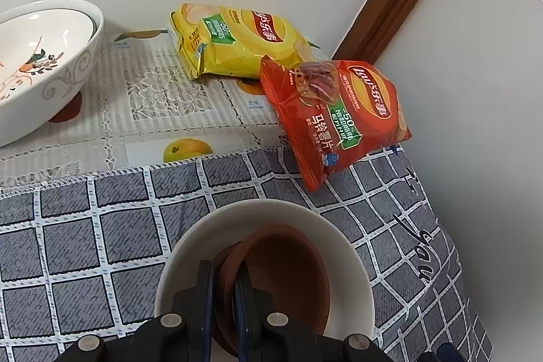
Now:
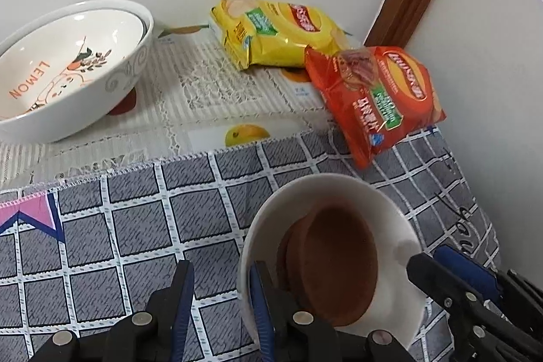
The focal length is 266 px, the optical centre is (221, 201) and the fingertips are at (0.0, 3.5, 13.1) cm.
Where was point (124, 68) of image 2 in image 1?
[62, 75]
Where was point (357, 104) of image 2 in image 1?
[311, 121]
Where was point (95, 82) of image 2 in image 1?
[33, 89]
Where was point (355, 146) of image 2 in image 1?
[306, 166]
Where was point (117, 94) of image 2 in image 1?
[56, 102]
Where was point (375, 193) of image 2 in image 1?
[320, 219]
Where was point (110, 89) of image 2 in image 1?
[47, 97]
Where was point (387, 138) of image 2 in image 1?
[342, 158]
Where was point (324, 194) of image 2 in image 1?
[261, 219]
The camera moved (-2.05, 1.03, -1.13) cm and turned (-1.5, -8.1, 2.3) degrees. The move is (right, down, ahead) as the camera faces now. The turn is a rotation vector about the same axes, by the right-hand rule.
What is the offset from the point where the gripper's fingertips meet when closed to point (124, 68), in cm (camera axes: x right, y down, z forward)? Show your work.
Match in image 1: (62, 75)
Lens distortion: too large to triangulate
Depth by eye ~ 16.4 cm
Right of the camera ~ -7.0 cm
Down from the camera ~ -9.6 cm
Offset = (right, down, depth) - fingertips = (-7.0, -9.6, 16.4) - (0.0, 3.5, 13.1) = (-7.0, -13.1, 3.3) cm
Would closing now pinch that exact spot? no
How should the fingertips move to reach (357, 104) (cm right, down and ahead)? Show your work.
Match in image 1: (311, 121)
Lens distortion: too large to triangulate
Depth by eye ~ 19.6 cm
Right of the camera ~ 11.7 cm
Down from the camera ~ -8.4 cm
Offset = (right, down, depth) - fingertips = (11.7, -8.4, 19.6) - (0.0, 3.5, 13.1) = (11.7, -11.9, 6.5) cm
Would closing now pinch that exact spot? no
